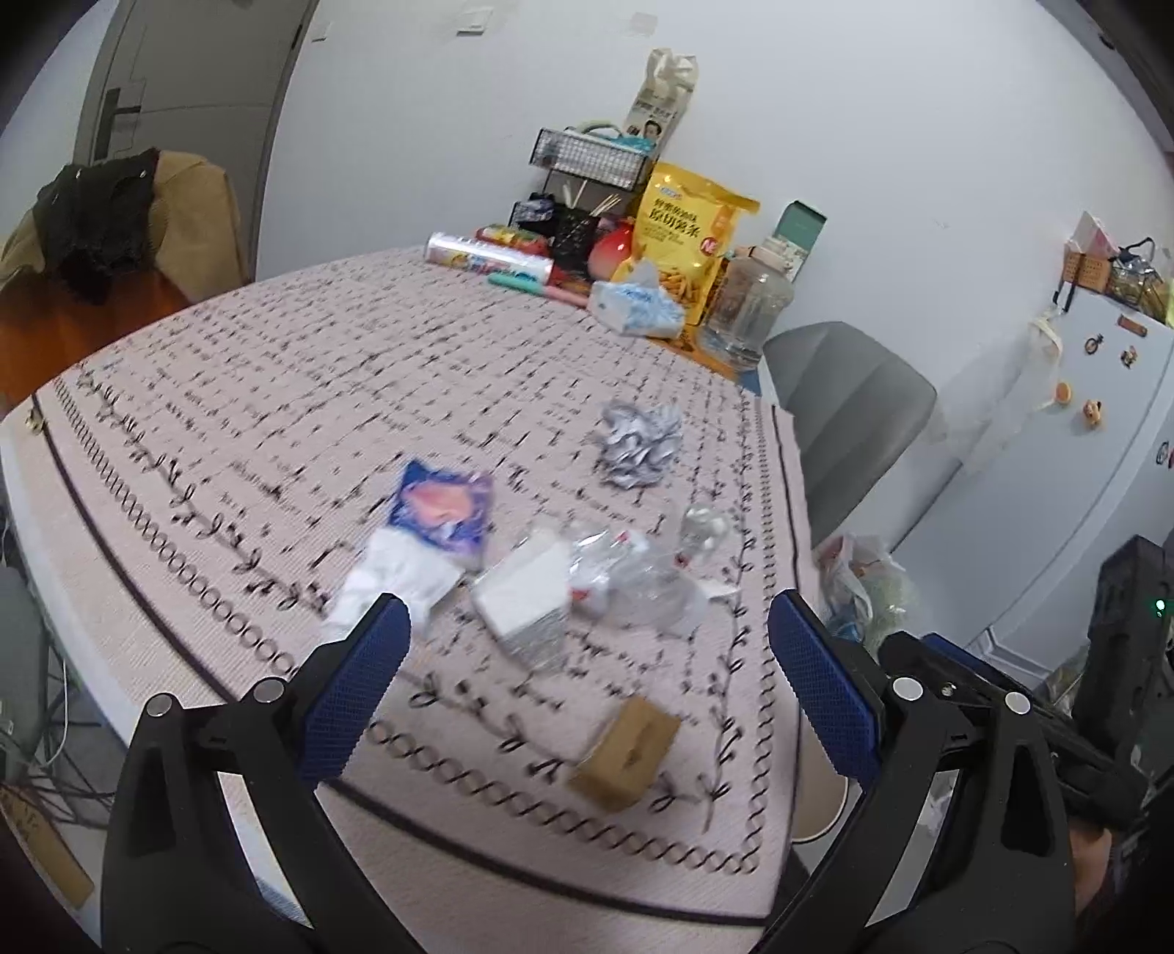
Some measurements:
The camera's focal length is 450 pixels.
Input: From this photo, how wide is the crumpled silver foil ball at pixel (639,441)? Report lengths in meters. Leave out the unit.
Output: 0.064
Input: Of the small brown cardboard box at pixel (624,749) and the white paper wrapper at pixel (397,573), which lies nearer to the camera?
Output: small brown cardboard box
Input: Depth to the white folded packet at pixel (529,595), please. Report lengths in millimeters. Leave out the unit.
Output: 191
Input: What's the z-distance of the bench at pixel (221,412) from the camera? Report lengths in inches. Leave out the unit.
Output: 9.8
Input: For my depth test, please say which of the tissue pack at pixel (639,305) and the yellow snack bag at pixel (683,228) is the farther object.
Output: yellow snack bag
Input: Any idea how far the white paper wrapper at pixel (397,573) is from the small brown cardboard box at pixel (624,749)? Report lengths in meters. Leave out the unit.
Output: 0.123
